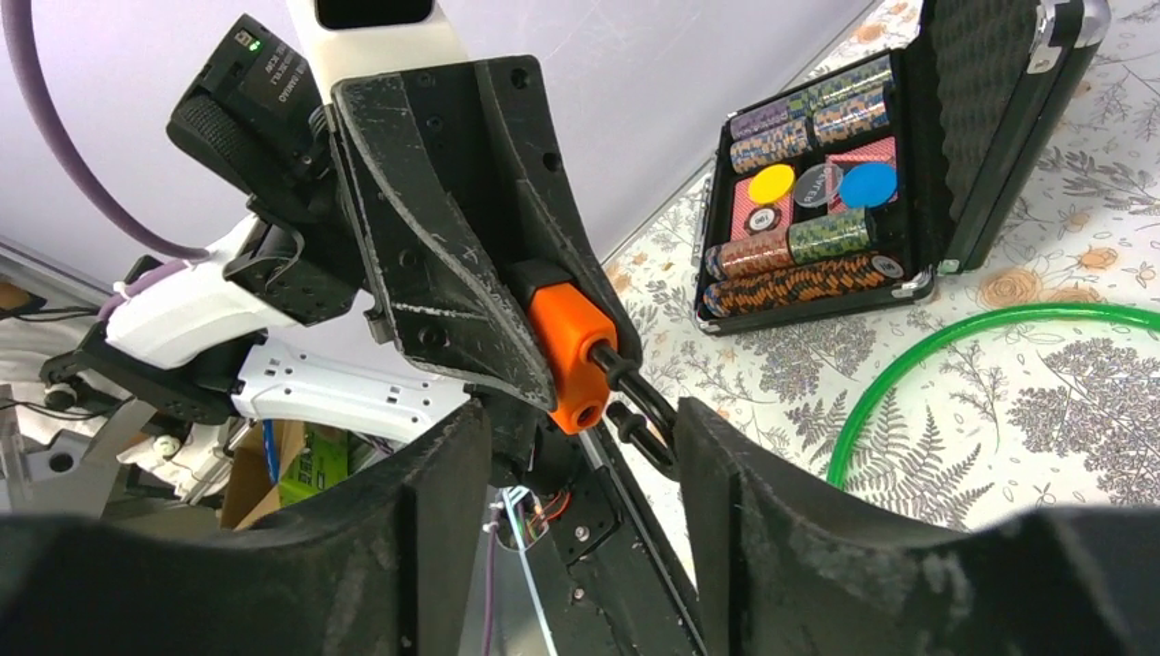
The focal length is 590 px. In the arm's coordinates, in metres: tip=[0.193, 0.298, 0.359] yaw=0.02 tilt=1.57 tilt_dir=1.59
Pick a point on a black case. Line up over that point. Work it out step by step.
Black case: pixel (992, 62)
Where the gripper would land: (629, 439)
Offset right in the picture ≈ 0.176 m
Offset up in the picture ≈ 0.303 m
Picture right, in the arm's axes = (cos(yaw), sin(yaw)) = (cos(0.02), sin(0.02)) = (1.000, 0.020)
Picture up, in the arm's axes = (-sin(yaw), cos(yaw)) = (-0.020, 1.000)
Move = offset right × picture right + offset up × picture up = 0.176 × (1.000, 0.020) + 0.303 × (-0.020, 1.000) = (0.170, 0.307) m
New position = tip + move = (0.193, 0.298) + (0.170, 0.307) = (0.363, 0.605) m
Length of the move = √(0.170² + 0.307²) = 0.351 m
Lined up already (within 0.02 m)? 0.351 ≥ 0.02, so no
